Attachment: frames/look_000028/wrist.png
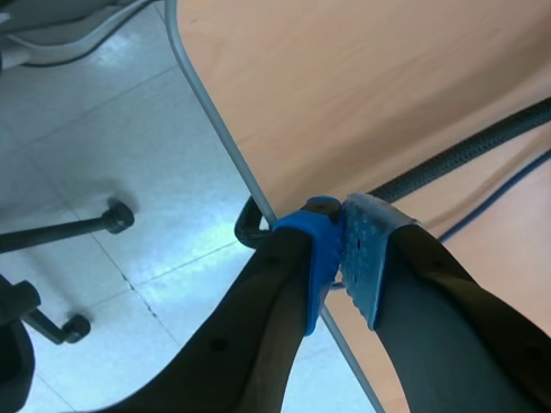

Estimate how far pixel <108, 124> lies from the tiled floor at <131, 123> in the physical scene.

52 millimeters.

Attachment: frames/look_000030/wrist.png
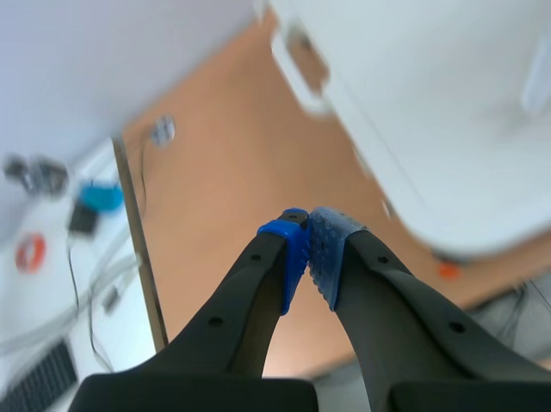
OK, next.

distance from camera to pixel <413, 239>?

497 millimeters.

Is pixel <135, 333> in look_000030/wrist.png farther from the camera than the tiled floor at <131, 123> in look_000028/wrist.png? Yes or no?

No.

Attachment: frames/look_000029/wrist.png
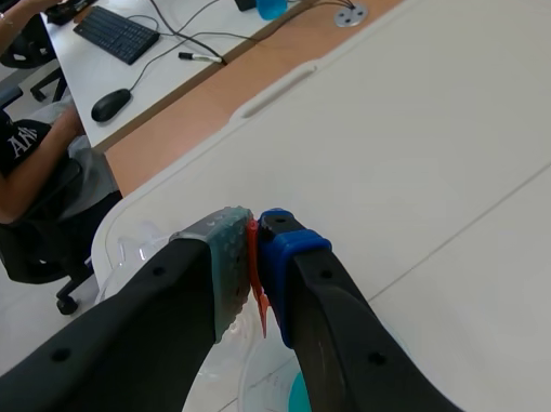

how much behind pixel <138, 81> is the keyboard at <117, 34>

158 millimeters.

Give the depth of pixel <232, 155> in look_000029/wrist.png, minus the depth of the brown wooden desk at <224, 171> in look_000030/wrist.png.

-216 millimeters.

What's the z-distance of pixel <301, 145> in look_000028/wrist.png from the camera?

279 millimeters.

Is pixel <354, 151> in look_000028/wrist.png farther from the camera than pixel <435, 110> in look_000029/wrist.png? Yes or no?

No.

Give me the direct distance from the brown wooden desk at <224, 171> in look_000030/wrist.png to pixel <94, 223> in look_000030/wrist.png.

349 millimeters.

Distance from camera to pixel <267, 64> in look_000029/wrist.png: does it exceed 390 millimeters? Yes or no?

Yes.

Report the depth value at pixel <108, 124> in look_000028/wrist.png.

1029 millimeters.

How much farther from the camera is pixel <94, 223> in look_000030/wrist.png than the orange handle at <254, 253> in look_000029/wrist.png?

649 millimeters.

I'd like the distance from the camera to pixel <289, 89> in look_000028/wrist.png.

264 millimeters.

